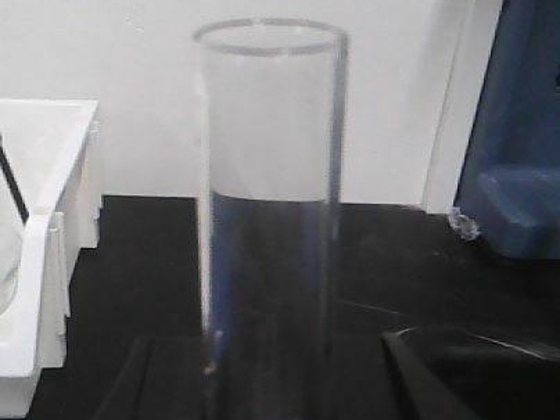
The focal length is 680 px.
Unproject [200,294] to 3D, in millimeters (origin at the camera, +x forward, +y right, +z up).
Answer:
(501, -58, -62)

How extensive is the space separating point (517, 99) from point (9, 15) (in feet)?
1.362

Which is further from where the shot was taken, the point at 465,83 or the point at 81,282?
the point at 465,83

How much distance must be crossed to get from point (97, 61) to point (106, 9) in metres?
0.044

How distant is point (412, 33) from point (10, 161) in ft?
1.100

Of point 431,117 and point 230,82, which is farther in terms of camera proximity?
point 431,117

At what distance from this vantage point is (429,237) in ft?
1.957

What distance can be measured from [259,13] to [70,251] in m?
0.241

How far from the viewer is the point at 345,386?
96mm

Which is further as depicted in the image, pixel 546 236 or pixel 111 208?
pixel 111 208

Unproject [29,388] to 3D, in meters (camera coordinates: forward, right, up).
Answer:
(0.384, -0.139, -0.100)

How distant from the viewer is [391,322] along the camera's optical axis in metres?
0.492

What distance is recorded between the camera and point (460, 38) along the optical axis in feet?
1.866

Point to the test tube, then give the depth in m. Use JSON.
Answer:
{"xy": [269, 239], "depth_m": 0.090}

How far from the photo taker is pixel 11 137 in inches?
20.30

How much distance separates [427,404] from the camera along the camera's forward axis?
0.089 meters

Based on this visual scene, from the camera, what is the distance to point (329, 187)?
0.299 feet

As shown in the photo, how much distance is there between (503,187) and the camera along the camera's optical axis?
580 mm
